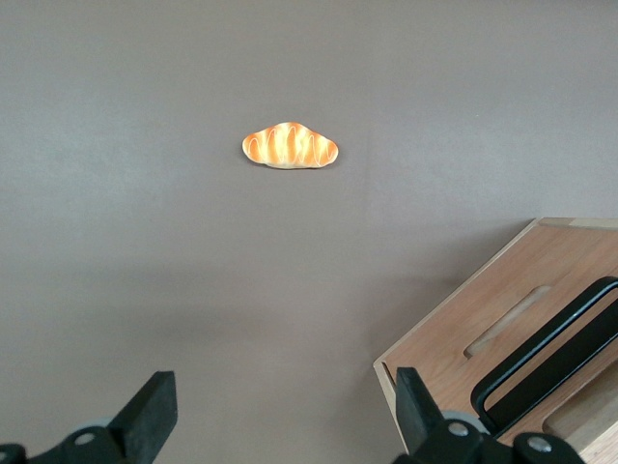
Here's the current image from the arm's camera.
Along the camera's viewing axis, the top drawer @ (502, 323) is 41.2 cm out.
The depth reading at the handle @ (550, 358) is 31.6 cm.
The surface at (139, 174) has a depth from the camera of 55.0 cm.
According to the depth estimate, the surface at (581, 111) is 54.5 cm from the camera.
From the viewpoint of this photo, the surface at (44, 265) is 56.0 cm away.
